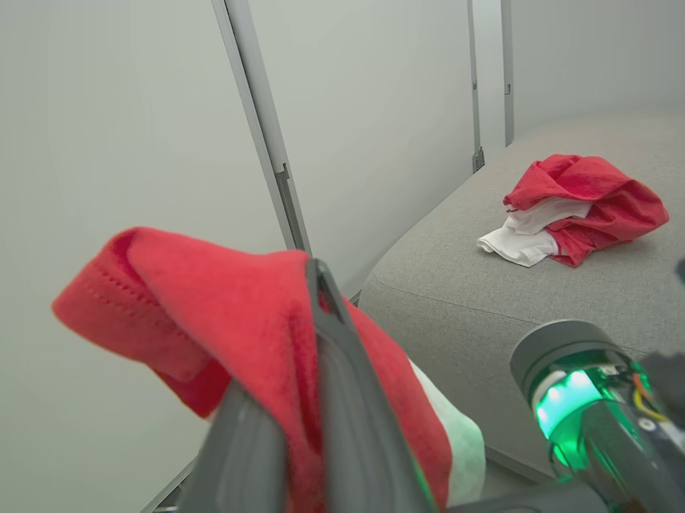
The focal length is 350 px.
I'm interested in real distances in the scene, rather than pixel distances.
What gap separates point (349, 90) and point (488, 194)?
420 millimetres

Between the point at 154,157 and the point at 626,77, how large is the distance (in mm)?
1445

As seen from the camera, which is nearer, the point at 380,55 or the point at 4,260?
the point at 4,260

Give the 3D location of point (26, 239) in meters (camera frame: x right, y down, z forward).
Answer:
(-0.397, -0.020, 0.397)

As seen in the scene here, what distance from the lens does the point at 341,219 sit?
902 millimetres

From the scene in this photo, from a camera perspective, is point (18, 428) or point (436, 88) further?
point (436, 88)

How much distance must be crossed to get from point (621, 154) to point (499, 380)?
57.2cm

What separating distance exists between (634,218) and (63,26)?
0.736 m

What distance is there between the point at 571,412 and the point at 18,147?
56.5 centimetres

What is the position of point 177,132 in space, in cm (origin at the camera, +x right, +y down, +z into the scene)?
(-26.4, -19.9, 52.9)

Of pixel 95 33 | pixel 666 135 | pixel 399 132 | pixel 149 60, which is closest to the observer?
pixel 95 33

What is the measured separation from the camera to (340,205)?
889mm

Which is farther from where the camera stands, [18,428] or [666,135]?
[666,135]

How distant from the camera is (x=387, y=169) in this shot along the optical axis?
3.395 ft

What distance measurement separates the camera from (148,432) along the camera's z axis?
22.04 inches

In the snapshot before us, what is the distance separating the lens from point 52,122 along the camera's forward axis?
401 millimetres

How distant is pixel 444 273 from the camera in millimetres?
522

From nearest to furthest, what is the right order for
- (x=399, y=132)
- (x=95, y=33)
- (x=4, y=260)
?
(x=4, y=260)
(x=95, y=33)
(x=399, y=132)

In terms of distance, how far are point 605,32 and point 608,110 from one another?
25.1 centimetres

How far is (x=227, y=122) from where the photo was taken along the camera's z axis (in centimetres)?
59.8

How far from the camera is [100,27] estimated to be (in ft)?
1.394

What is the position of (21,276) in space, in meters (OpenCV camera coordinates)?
(-0.405, 0.026, 0.398)

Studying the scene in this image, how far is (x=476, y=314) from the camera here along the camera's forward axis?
0.464m
